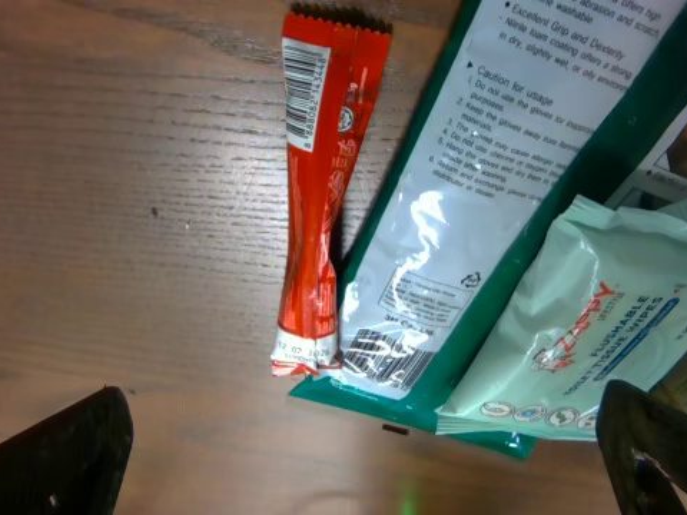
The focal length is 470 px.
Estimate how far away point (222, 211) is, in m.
0.192
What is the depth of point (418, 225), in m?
0.174
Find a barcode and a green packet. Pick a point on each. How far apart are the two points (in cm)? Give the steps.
Barcode: pixel (307, 57), depth ~ 14.9 cm
Green packet: pixel (520, 122), depth ~ 14.7 cm
Gap in the image plane ~ 7.1 cm
Depth gap = 14.9 - 14.7 = 0.2 cm
Distance = sqrt(gap in the image plane**2 + depth gap**2) = sqrt(7.1**2 + 0.2**2) = 7.1 cm
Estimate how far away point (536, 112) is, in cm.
14.5
